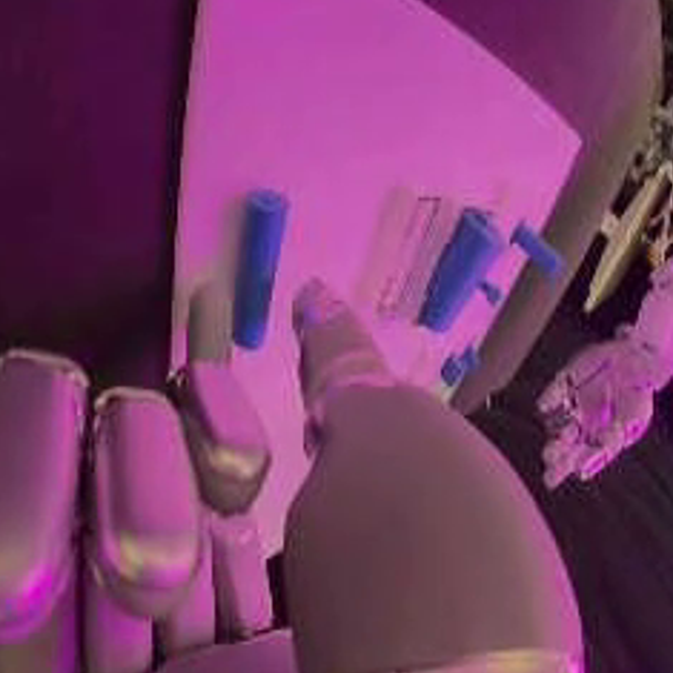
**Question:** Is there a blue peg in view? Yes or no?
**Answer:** yes

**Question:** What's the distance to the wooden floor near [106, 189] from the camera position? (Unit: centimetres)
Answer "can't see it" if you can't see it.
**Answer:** can't see it

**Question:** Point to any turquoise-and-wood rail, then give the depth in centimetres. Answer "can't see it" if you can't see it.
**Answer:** can't see it

